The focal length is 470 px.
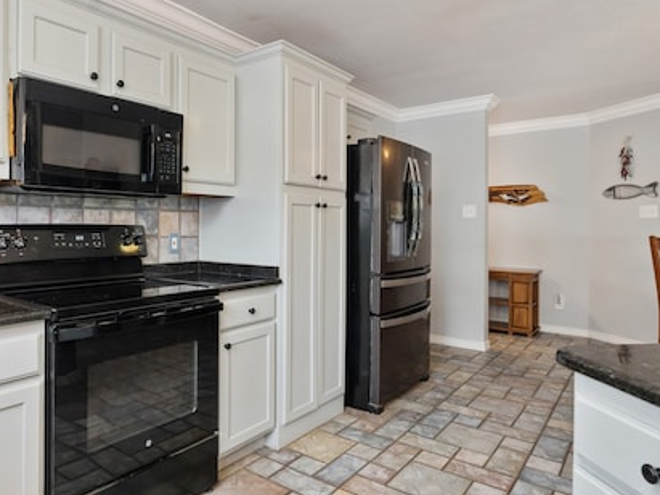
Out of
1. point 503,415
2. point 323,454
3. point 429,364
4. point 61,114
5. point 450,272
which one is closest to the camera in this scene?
point 61,114

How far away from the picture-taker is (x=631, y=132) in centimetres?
494

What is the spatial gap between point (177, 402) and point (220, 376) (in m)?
0.28

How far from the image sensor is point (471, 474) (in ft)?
7.70

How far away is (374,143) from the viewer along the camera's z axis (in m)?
3.00

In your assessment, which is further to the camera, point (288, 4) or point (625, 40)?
point (625, 40)

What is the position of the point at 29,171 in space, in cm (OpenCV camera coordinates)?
(-114, -29, 167)

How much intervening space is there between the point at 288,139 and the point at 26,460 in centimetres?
184

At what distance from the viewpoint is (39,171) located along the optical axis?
66.7 inches

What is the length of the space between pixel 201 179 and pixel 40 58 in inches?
35.2

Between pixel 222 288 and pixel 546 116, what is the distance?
179 inches

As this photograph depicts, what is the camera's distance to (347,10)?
2.67m

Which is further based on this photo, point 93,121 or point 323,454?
point 323,454

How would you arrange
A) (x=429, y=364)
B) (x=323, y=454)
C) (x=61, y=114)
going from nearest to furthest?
(x=61, y=114) → (x=323, y=454) → (x=429, y=364)

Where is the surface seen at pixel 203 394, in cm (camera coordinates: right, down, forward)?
(-57, 66, 203)

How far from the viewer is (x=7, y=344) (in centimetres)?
136

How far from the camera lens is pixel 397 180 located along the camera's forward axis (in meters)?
3.13

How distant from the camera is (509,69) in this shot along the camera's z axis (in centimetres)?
377

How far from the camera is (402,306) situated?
3251 mm

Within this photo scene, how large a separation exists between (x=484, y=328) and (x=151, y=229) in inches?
131

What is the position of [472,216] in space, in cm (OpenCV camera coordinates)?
(134, -29, 466)

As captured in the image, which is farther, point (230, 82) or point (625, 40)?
point (625, 40)

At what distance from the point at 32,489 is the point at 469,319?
3.98 meters
